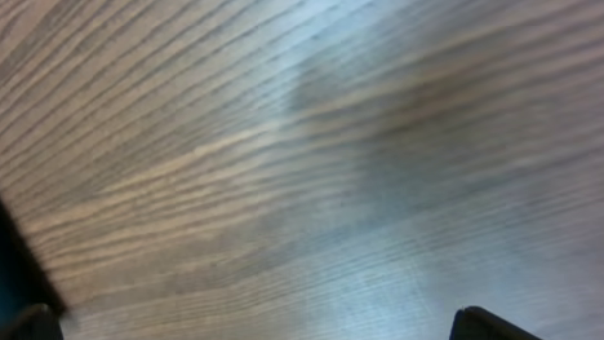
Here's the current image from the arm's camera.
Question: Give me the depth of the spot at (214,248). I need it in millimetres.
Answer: 265 millimetres from the camera.

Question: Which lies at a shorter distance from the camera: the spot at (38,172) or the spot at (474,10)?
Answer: the spot at (474,10)

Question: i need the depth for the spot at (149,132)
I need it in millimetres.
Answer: Looks like 247 millimetres.

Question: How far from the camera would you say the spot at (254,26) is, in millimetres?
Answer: Roughly 216 millimetres from the viewpoint.

